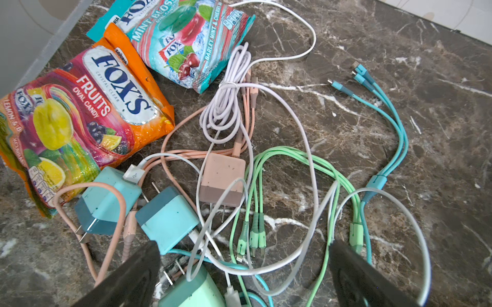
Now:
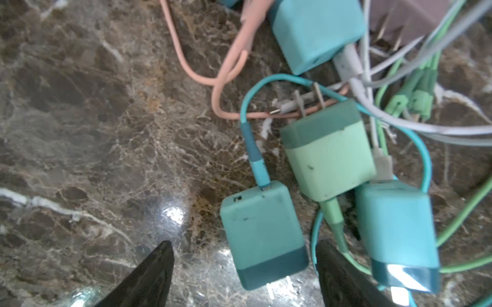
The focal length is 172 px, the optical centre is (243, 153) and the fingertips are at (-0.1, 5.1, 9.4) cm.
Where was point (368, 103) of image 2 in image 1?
[215, 259]
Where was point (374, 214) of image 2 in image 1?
out of view
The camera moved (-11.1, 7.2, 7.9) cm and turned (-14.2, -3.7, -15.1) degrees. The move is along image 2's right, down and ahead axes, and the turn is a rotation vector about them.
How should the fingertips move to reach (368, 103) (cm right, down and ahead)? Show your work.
Same point in image 1: (215, 259)
Lens distortion: small
Corrected for the turn = (215, 259) rotated by (14.2, 3.7, 15.1) degrees = (210, 199)
Parallax in x = 210 - 368 = -158 px
Pixels from centre = 210 - 243 = -33 px
Depth = (focal length * move right - pixels from centre * move ahead) / parallax = (172 * (-11.1) - (-33) * 7.9) / (-158) = (-1909.2 - (-260.7)) / (-158) = -1648.5 / (-158) = 10.4 cm
Right of the camera: about 7.6 cm
Down from the camera: about -2.8 cm
From the fingertips = (right, down, depth) - fingertips = (7.6, -2.8, 10.4) - (-0.1, 5.1, 9.4) = (7.7, -7.9, 1.0) cm
Between the fingers? no
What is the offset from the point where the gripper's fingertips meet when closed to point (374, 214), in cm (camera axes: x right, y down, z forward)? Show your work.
Same point in image 1: out of view, so can't triangulate
Estimated depth: about 9.5 cm
Right of the camera: about 7.2 cm
Down from the camera: about 3.2 cm
From the fingertips = (right, down, depth) - fingertips = (7.2, 3.2, 9.5) - (-0.1, 5.1, 9.4) = (7.3, -1.9, 0.1) cm
Between the fingers? no
